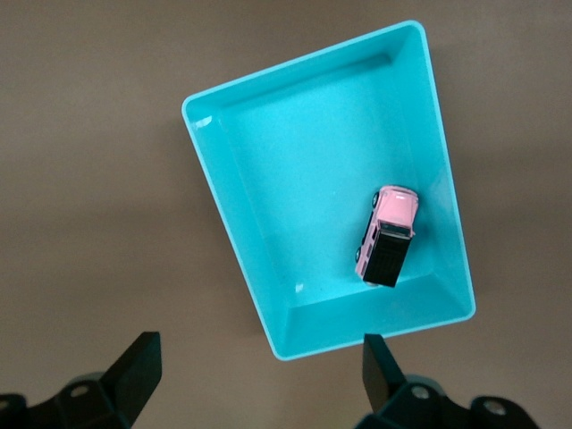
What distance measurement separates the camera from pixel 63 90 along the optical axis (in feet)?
1.458

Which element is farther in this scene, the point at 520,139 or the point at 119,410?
the point at 520,139

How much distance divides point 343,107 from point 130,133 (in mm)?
279

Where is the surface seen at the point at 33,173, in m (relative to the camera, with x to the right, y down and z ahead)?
(-0.355, -0.059, 0.478)

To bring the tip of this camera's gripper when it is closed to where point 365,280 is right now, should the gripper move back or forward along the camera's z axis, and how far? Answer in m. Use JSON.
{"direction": "forward", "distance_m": 0.272}

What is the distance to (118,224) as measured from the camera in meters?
0.491

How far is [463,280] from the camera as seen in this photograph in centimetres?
38.0

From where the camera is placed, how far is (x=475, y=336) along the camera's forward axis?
508 mm

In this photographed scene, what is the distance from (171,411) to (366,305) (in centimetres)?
38.8

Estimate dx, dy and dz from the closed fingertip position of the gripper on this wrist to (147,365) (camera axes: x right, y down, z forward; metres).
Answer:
(-0.045, 0.000, -0.028)

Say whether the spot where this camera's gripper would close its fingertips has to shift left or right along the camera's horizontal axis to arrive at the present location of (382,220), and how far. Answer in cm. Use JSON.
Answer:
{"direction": "right", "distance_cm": 12.7}

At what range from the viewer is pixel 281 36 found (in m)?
0.412

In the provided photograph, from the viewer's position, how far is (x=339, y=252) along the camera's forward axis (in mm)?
484

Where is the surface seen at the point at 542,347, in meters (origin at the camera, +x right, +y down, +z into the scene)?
(0.375, 0.194, 0.506)

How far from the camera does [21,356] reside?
0.565 meters

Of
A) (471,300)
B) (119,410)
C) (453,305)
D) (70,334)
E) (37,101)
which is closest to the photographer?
(119,410)

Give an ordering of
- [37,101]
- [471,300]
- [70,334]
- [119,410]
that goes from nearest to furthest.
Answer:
1. [119,410]
2. [471,300]
3. [37,101]
4. [70,334]

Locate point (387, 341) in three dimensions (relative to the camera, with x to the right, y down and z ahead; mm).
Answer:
(150, 190, 519)

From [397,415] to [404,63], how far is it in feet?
1.174

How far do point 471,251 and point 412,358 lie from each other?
7.39 inches

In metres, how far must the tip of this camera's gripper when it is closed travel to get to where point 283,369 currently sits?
0.423

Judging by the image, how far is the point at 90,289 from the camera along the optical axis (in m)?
0.523

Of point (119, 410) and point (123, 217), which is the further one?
point (123, 217)

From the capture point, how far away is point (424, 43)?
303 millimetres

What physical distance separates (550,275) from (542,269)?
1.6 cm

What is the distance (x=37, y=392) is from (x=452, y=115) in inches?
30.63

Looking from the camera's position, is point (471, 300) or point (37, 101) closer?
point (471, 300)
